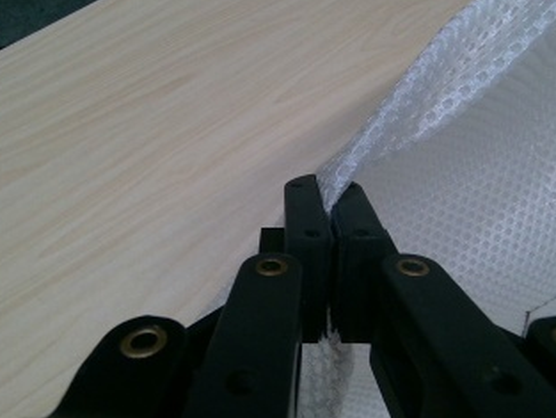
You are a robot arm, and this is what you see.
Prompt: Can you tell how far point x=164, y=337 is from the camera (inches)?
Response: Around 2.5 in

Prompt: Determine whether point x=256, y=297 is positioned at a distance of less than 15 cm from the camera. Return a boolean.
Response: True

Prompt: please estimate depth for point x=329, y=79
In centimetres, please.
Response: Around 26.4 cm

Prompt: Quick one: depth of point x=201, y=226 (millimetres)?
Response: Around 236 mm

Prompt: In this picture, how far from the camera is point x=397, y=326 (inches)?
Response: Around 2.7 in

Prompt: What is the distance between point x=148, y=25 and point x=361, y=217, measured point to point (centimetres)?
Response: Around 27.9 cm

